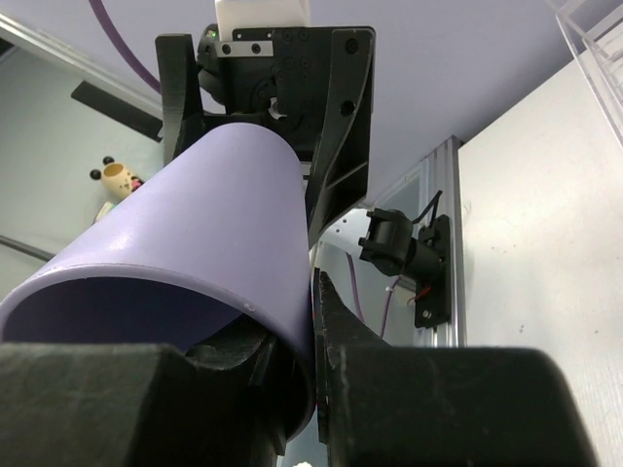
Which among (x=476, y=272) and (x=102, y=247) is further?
(x=476, y=272)

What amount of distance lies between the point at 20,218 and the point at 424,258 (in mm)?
2677

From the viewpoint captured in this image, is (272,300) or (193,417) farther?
(272,300)

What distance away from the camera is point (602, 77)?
19.94 inches

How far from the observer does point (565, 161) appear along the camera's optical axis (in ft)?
1.65

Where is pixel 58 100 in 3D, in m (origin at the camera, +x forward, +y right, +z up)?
(2.639, -1.817, 0.914)

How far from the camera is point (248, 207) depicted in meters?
0.12

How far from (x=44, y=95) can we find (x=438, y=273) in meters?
3.07

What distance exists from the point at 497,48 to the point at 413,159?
0.28m

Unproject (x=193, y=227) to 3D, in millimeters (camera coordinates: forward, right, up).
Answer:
(96, -32, 1)

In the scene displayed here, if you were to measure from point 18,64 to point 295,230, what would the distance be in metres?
3.44

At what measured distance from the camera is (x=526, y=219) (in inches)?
20.43

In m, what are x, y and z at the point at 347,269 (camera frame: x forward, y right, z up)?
(0.938, 0.068, -0.094)

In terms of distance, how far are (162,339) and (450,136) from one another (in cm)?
75.1

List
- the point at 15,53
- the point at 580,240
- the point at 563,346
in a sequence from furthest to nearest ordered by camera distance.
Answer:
the point at 15,53 → the point at 580,240 → the point at 563,346

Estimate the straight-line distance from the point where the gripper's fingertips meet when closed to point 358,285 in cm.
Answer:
71.6

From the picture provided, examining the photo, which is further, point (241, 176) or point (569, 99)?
point (569, 99)

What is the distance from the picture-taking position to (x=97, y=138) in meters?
2.66

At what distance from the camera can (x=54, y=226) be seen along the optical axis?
240.3 cm

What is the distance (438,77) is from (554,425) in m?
0.74

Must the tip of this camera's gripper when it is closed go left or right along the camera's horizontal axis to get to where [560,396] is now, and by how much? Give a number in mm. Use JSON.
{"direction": "right", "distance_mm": 26}

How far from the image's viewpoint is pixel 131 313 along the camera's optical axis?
13.1cm

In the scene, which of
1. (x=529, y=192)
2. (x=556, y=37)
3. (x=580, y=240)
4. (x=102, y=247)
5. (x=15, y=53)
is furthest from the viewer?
(x=15, y=53)

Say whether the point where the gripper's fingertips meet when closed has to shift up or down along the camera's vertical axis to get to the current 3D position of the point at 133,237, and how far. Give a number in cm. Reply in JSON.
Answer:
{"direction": "up", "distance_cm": 1.7}

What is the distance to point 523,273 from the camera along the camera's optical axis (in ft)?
1.59

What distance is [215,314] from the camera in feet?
0.48

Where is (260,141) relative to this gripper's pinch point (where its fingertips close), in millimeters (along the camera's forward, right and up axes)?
(22, -21, 59)
